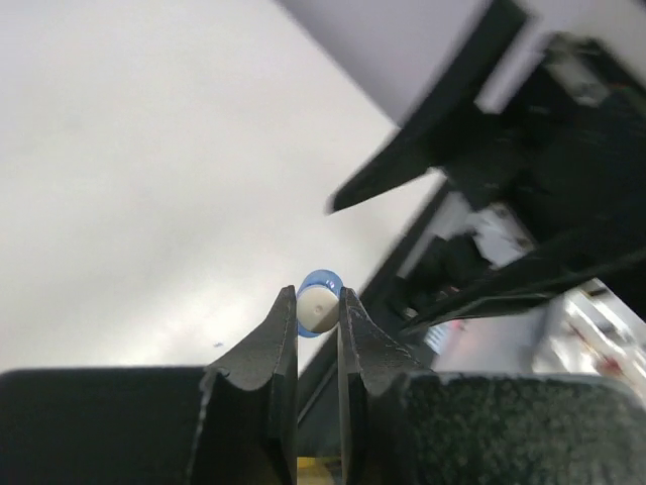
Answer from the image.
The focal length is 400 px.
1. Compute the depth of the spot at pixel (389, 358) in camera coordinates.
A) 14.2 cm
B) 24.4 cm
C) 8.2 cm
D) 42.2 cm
C
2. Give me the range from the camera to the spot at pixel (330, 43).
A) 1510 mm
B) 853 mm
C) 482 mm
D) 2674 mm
B
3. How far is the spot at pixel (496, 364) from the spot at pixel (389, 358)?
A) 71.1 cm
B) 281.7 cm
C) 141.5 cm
A
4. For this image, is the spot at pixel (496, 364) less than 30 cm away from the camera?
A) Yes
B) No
B
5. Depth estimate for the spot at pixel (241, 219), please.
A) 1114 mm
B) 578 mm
B
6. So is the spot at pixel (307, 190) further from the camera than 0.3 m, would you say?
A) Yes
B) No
A
